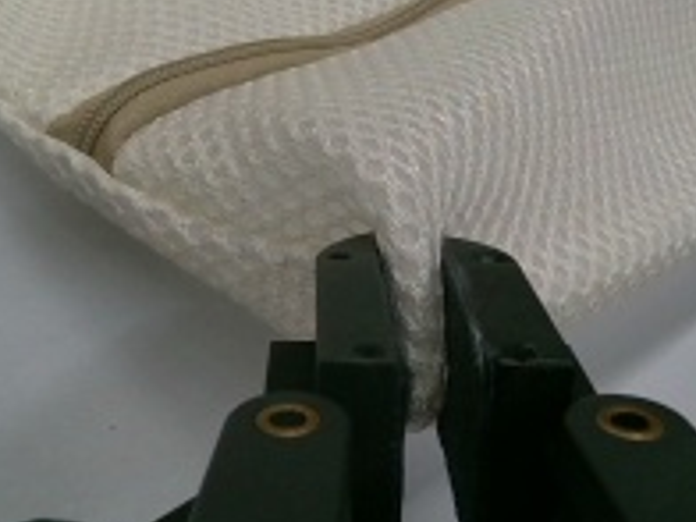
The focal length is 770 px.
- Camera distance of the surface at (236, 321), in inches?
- Around 4.8 in.
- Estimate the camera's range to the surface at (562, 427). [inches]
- 2.9 in or so.
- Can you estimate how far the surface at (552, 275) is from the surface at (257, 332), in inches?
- The distance is about 2.1 in.
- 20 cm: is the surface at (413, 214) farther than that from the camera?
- No
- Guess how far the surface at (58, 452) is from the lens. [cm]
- Roughly 11.1 cm from the viewpoint.
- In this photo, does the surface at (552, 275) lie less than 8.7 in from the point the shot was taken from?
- Yes
